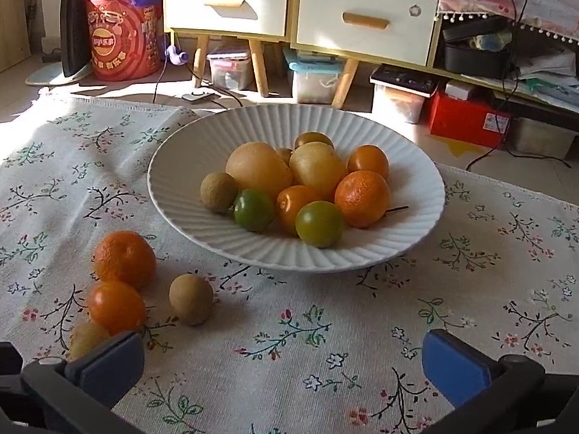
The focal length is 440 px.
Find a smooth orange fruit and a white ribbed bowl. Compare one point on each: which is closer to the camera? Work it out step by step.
Smooth orange fruit: pixel (362, 196), depth ≈ 27.0 cm
White ribbed bowl: pixel (197, 151), depth ≈ 32.7 cm
Compare the depths: 27.0 < 32.7
Closer: smooth orange fruit
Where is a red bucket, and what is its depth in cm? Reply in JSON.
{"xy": [122, 30], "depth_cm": 121.9}
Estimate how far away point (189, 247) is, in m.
0.29
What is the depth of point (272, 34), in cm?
109.6
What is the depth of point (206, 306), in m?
0.23
